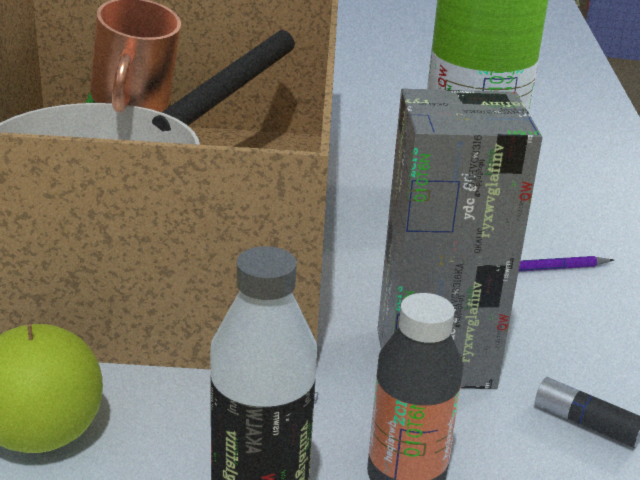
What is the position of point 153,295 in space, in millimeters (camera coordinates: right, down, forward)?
(-111, 37, 680)

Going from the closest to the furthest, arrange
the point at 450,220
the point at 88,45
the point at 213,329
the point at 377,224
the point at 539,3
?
the point at 450,220
the point at 213,329
the point at 539,3
the point at 377,224
the point at 88,45

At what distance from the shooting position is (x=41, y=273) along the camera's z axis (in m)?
0.674

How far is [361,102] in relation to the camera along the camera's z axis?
113.5cm

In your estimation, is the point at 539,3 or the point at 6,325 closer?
the point at 6,325

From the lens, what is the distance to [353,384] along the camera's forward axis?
2.309 feet

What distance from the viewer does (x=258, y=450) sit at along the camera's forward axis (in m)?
0.535

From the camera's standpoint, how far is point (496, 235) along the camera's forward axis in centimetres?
64.3

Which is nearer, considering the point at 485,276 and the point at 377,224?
the point at 485,276

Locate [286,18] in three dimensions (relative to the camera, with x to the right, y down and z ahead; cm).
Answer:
(-3.2, -21.5, 98.7)

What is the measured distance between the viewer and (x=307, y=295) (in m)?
0.676

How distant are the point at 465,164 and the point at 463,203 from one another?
0.027 meters

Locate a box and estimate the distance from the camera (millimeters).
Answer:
(460,216), 634 millimeters

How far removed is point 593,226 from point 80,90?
0.522 m

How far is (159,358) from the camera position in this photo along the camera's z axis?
2.318 feet

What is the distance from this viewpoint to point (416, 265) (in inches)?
25.63

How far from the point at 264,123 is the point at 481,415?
0.463m

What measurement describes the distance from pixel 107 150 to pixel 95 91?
10.19 inches

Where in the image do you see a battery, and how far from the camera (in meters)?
[589, 411], 0.665 meters
